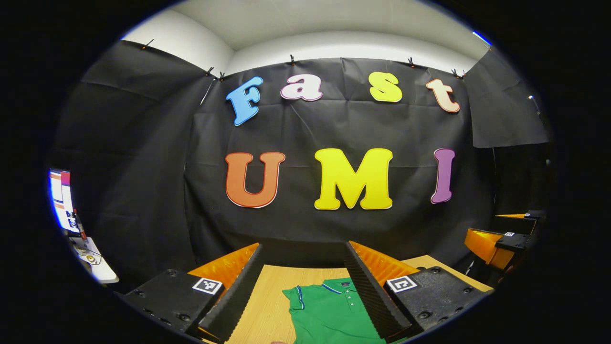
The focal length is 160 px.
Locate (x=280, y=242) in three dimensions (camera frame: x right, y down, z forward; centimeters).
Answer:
(-10.6, 34.6, 60.4)

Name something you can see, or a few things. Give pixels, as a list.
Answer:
- lit monitor (61,198)
- green polo shirt (329,310)
- wooden table (269,298)

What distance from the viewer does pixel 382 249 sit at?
1.843ft

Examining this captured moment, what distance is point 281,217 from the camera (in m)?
0.612

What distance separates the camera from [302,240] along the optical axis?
1.958 ft

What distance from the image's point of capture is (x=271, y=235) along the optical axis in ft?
2.000

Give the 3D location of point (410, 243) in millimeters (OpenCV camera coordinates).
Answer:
(532, 401, 561)

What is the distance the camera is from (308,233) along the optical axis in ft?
1.956

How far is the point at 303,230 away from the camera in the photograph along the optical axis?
0.599 m

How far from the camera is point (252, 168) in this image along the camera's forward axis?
0.644 meters

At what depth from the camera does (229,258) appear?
0.302 feet

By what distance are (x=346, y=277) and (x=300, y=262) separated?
22.9 cm
